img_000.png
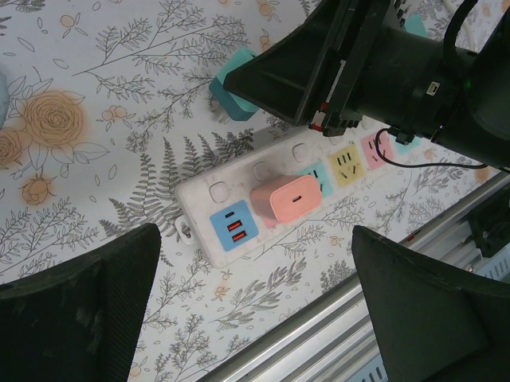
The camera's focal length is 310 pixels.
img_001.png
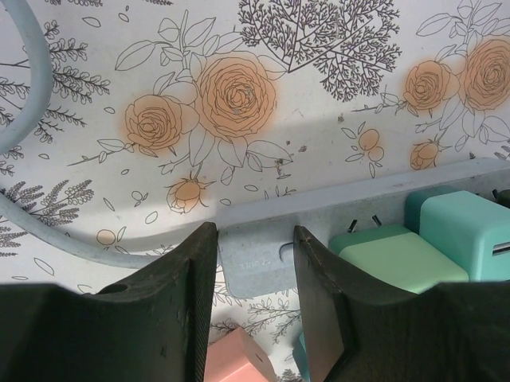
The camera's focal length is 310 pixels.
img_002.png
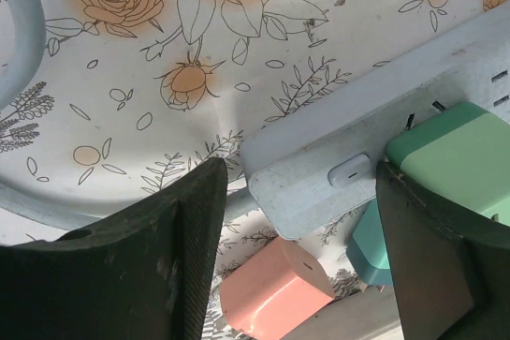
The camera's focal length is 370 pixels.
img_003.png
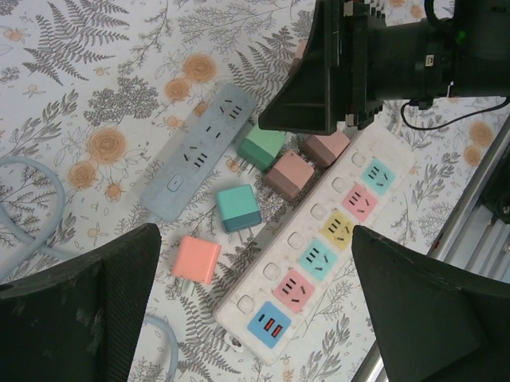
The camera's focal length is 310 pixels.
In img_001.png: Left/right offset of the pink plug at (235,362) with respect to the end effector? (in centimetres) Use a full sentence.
Relative to the jaws, the side-to-side position of the pink plug at (235,362) is 1.0 cm left.
